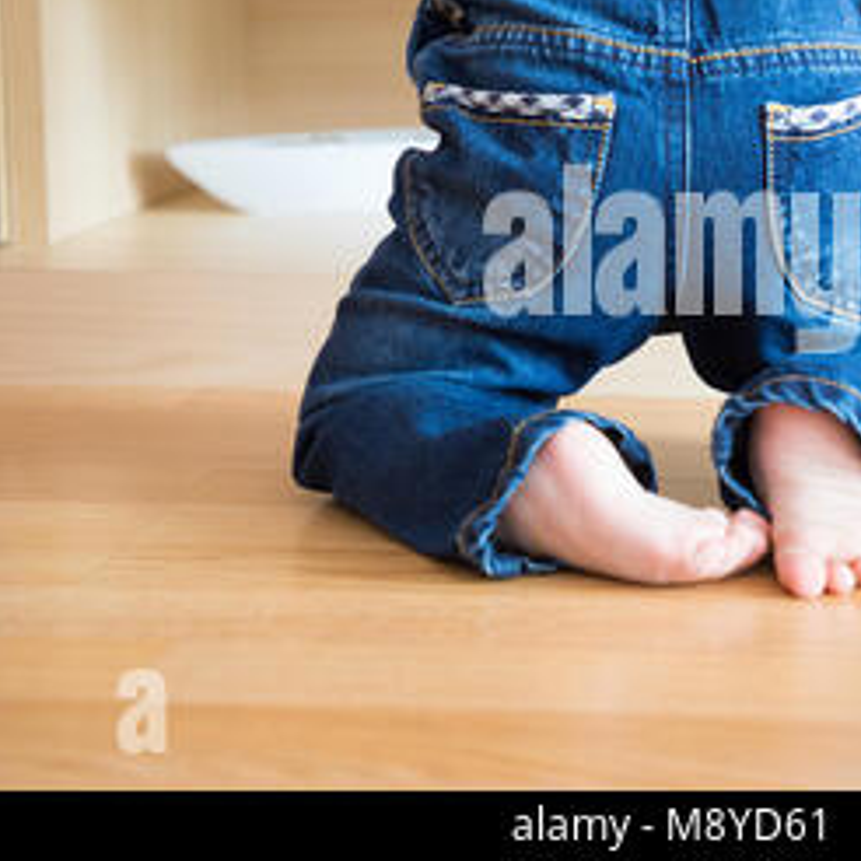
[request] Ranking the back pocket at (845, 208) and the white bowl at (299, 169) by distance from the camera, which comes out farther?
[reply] The white bowl is the more distant one.
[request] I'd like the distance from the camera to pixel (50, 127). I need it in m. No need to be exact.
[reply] It's about 1.44m away.
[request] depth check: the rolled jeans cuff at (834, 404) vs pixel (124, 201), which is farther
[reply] That's pixel (124, 201).
